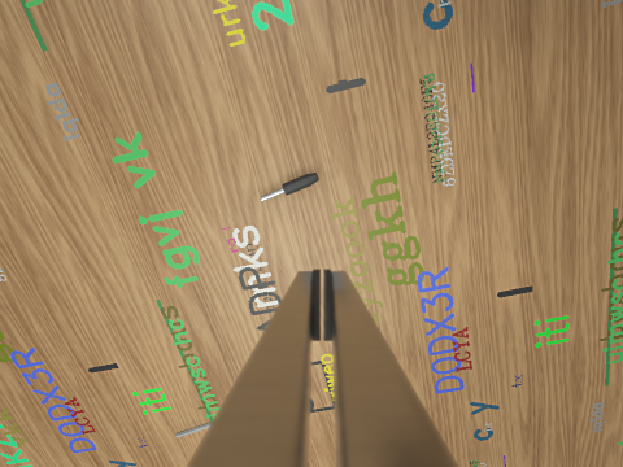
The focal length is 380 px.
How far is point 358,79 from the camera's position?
235 millimetres

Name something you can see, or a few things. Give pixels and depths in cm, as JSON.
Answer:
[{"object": "plug", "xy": [293, 186], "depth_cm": 25.3}]

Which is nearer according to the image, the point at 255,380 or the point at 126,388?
the point at 255,380

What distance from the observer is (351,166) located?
255 mm

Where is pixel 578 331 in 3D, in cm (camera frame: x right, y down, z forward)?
(21.1, 7.7, 29.2)

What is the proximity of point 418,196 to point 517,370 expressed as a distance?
0.580ft

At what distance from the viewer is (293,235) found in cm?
27.5

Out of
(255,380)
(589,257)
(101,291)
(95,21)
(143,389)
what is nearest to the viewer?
(255,380)

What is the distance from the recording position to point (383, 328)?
0.987 ft

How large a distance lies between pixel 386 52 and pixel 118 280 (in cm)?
25.0

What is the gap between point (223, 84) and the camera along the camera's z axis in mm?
241

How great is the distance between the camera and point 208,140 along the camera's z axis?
0.254 m

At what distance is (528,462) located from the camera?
1.137ft

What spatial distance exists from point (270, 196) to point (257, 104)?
5.9 cm

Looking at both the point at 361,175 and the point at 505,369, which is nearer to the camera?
the point at 361,175

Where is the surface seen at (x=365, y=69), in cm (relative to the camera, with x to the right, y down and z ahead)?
(3.3, -10.1, 23.2)

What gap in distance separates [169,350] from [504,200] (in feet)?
0.931

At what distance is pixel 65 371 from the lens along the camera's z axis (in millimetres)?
333
